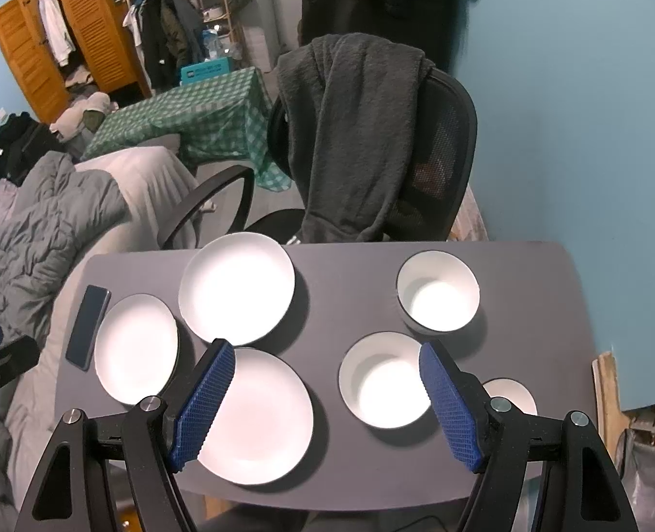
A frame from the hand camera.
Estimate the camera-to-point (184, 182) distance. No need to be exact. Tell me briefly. I'd estimate 120 centimeters.
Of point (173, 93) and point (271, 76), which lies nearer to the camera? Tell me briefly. Going with point (173, 93).
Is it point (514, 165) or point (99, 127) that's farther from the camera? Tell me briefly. I'd go with point (99, 127).
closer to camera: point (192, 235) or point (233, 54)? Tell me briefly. That would be point (192, 235).
